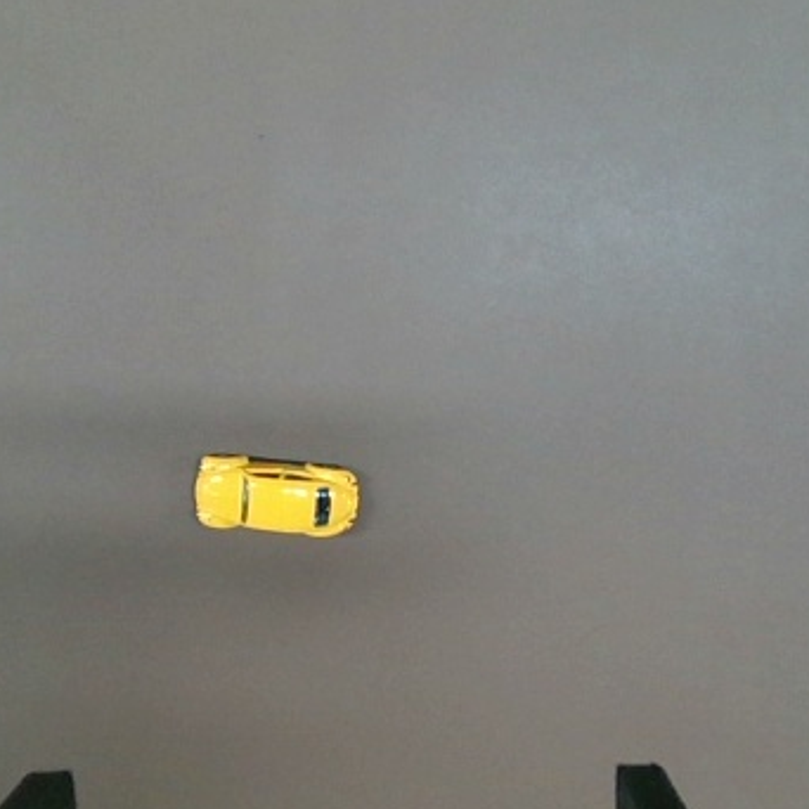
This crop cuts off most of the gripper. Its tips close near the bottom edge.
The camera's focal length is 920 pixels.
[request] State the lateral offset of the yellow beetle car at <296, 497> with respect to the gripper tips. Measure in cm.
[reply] Left: 5.6 cm
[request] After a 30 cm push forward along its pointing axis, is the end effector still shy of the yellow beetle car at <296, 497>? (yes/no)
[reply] Yes
